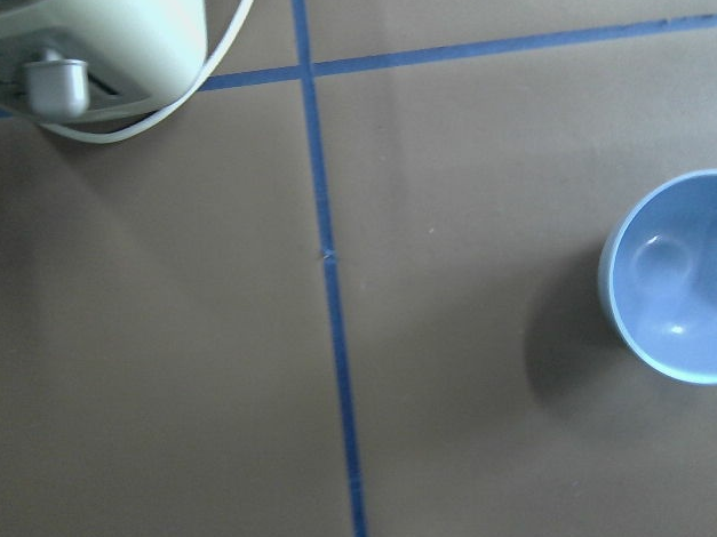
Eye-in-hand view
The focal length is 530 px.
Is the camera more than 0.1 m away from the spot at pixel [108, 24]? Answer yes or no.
yes

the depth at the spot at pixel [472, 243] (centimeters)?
38.7

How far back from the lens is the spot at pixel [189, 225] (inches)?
15.2

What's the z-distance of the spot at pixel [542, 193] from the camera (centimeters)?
38.7

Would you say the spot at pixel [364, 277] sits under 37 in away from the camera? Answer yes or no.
yes

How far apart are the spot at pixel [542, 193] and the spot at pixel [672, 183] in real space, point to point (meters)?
0.082

